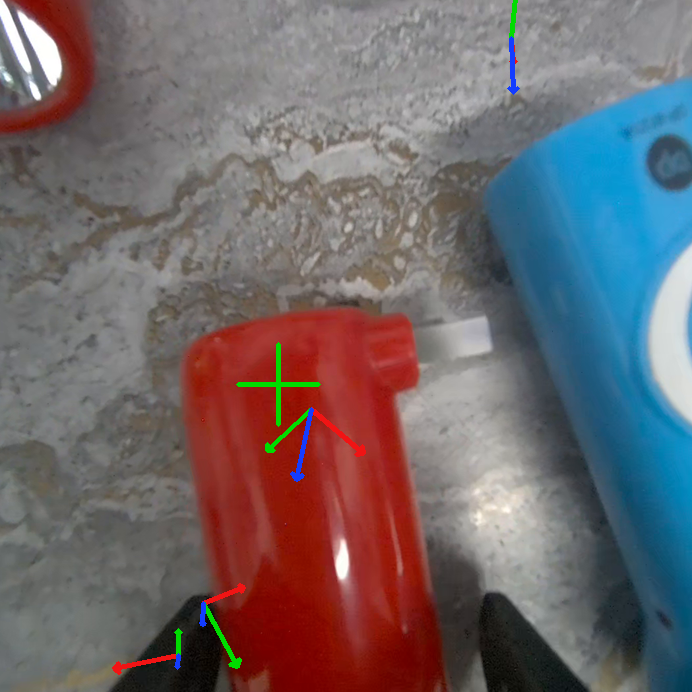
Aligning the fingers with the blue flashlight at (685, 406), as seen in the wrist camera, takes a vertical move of 5 cm up.
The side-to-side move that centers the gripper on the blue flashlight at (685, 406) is 5 cm to the right.
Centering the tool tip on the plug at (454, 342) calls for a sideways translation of 2 cm to the right.
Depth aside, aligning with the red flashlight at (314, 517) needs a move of 1 cm to the left and 4 cm up.
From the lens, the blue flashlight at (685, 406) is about 6 cm away.
